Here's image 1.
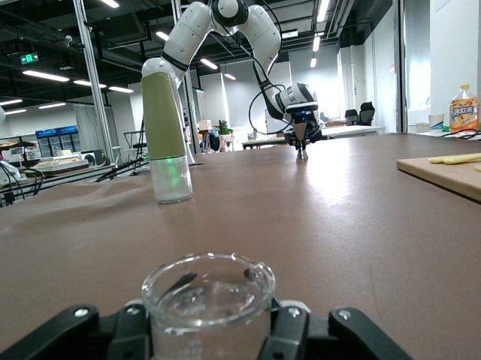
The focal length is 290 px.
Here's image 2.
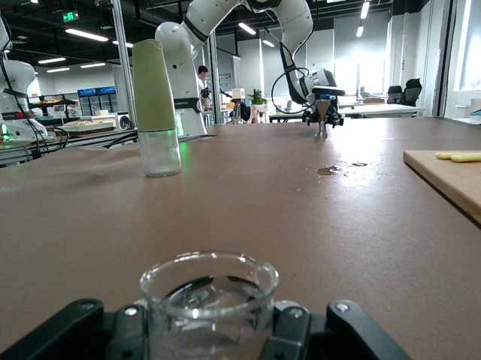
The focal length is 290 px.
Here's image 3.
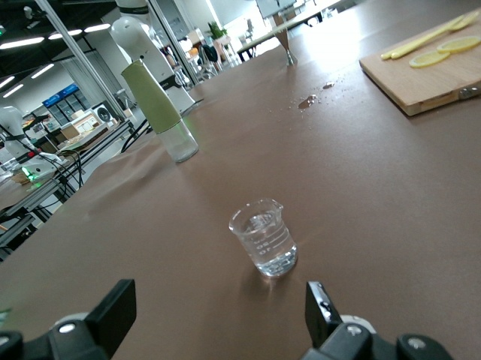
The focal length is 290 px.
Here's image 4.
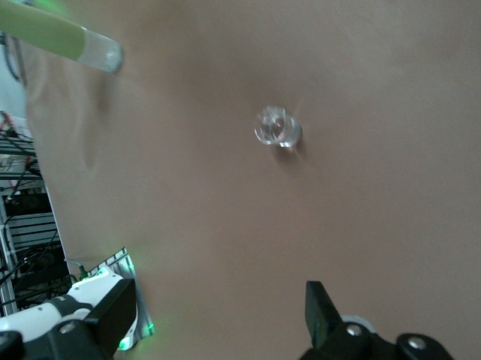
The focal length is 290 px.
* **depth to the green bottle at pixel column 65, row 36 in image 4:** 55.4 centimetres
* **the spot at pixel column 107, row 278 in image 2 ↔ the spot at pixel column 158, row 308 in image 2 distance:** 12.8 centimetres
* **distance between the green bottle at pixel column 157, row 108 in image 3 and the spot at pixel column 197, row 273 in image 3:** 42.5 centimetres
